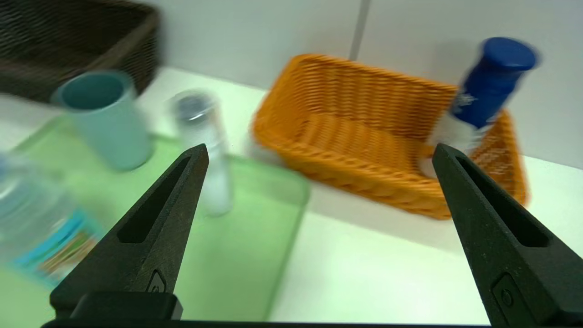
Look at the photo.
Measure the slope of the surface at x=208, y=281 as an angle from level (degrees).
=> 1
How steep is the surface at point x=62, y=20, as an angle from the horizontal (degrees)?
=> 84
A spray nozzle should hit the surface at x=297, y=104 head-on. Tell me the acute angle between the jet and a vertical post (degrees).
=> 73
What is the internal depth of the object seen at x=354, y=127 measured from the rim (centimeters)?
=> 8.2
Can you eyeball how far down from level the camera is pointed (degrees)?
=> 49
